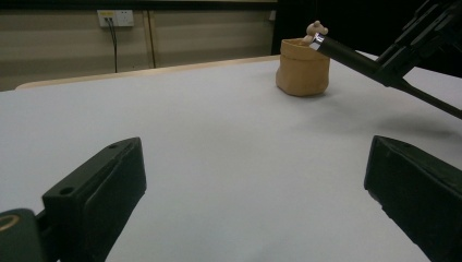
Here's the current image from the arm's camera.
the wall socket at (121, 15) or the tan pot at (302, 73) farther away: the wall socket
